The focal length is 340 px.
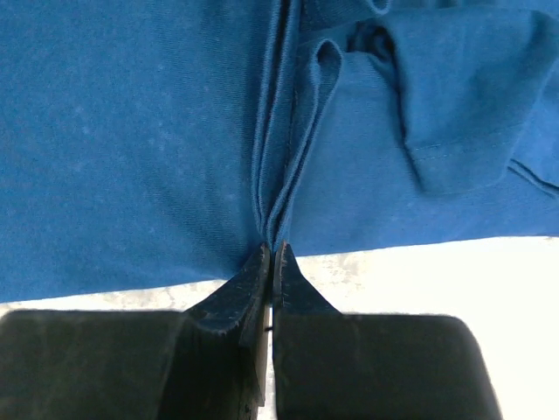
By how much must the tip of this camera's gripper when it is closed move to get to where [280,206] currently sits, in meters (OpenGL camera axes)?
(0.003, 0.019, 0.000)

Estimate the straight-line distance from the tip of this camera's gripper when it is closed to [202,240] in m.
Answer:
0.033

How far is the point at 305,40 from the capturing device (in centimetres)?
14.5

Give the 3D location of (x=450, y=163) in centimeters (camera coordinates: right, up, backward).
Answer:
(7.8, 2.1, -16.2)

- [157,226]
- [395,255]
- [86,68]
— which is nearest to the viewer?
[86,68]

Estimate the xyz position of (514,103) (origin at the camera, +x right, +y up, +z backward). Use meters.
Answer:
(0.099, 0.045, -0.148)

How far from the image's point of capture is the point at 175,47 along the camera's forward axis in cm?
13.2

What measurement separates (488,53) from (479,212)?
0.266 feet

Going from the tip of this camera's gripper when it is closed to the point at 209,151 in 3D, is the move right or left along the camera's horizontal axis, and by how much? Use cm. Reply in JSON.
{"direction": "left", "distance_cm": 2.7}

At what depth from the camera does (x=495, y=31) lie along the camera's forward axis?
0.152 metres

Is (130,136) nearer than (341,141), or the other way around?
(130,136)

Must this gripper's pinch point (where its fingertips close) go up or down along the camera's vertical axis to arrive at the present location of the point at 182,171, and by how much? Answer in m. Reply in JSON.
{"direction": "up", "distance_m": 0.034}

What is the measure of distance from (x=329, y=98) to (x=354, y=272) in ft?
0.353

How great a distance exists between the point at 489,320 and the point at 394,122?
0.184 metres

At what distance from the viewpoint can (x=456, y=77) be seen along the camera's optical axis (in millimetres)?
155

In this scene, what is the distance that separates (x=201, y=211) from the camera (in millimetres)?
150

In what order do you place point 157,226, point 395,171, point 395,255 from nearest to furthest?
point 157,226, point 395,171, point 395,255

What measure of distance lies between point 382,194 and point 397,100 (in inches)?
1.79

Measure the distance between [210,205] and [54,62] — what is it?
7.8 centimetres

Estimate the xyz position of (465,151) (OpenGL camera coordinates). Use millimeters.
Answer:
(83, 26, -158)

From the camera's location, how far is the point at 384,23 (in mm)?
142

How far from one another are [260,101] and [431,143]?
3.28 inches

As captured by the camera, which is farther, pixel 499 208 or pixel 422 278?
pixel 422 278

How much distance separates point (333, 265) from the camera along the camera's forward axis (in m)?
0.201

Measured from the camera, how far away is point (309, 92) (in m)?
0.140

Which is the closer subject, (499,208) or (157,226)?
(157,226)

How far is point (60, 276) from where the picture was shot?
0.487 feet
